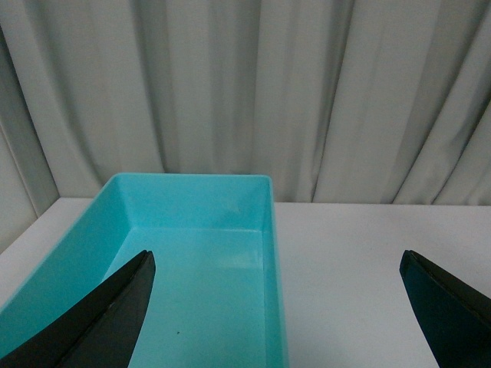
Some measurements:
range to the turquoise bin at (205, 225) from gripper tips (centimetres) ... 40.9
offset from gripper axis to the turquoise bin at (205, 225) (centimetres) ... left: 7.4, then down: 23.4
